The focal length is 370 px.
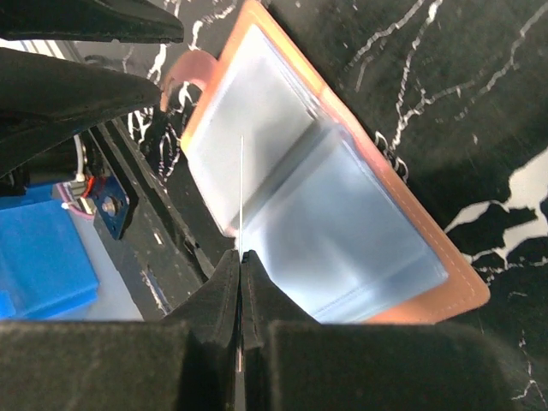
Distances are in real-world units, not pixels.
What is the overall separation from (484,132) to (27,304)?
43.6cm

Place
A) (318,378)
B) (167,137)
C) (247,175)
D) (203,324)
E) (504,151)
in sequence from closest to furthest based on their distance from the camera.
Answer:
(318,378), (203,324), (504,151), (247,175), (167,137)

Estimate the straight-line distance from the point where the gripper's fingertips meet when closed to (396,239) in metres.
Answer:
0.063

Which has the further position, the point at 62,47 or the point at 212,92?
the point at 62,47

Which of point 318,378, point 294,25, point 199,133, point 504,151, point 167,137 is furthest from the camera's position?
point 167,137

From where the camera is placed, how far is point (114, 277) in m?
0.398

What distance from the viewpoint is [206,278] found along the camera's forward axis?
0.283 m

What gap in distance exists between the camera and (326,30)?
0.508 feet

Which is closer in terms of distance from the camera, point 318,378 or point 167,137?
point 318,378

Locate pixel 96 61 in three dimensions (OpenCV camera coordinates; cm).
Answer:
(-15.2, -12.3, 30.6)

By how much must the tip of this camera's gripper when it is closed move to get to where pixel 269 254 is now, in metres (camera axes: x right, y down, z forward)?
(0.011, 0.006, 0.052)

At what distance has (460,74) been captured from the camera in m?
0.126

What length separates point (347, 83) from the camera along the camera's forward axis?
0.507 ft

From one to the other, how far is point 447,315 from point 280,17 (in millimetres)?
143

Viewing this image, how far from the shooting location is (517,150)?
0.396ft

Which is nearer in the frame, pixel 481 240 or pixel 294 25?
pixel 481 240

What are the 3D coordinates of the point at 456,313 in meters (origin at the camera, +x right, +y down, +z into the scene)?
(0.067, 0.040, 0.142)

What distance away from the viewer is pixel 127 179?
323 mm

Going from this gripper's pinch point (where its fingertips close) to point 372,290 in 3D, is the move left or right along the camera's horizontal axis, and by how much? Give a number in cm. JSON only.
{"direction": "right", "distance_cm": 5.6}

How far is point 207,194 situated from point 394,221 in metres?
0.114

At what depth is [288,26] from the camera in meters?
0.167

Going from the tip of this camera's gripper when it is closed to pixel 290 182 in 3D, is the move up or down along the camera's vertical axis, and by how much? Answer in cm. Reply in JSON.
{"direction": "up", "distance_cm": 3.1}

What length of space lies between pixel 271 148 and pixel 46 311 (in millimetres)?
363

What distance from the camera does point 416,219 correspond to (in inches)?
5.71

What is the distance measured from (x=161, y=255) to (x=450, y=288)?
238 mm

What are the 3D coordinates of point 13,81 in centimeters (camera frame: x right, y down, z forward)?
(-9.4, -4.4, 12.6)

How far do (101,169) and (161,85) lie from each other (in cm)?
14.1
